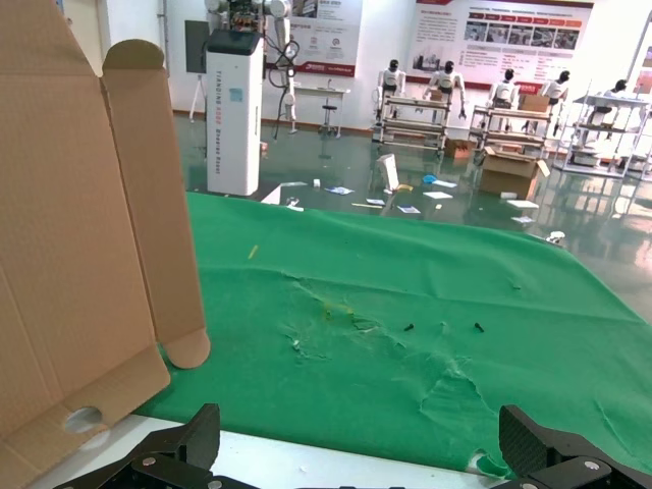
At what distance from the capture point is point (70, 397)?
0.30 metres

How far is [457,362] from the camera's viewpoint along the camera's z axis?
1.333 feet

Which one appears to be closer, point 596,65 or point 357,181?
point 357,181

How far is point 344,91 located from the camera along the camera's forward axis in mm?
5885

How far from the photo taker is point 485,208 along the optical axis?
3.70m

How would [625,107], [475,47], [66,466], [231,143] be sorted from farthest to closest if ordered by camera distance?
1. [475,47]
2. [625,107]
3. [231,143]
4. [66,466]

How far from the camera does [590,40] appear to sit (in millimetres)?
5121

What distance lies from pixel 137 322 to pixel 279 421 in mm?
149

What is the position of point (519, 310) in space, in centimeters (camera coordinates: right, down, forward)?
(24.8, 8.3, 51.7)

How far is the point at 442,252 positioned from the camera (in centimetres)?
67.2

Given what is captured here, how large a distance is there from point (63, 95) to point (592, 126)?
5.95 metres

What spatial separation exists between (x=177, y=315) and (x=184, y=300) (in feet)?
0.05

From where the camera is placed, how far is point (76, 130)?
27.9cm

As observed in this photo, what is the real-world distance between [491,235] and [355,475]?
1.951 feet

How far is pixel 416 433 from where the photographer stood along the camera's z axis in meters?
0.32

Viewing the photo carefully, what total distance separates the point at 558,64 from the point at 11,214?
21.259 ft

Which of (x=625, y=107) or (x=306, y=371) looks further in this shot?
(x=625, y=107)

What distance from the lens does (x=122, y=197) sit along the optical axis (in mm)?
317

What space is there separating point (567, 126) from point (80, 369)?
611.3 cm

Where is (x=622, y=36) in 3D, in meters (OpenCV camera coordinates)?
(3.744, -2.677, 5.015)

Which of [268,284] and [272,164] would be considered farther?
[272,164]

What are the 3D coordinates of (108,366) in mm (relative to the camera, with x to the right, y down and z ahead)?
(-181, 99, 327)

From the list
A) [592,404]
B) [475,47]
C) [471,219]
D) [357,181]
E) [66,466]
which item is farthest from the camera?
[475,47]
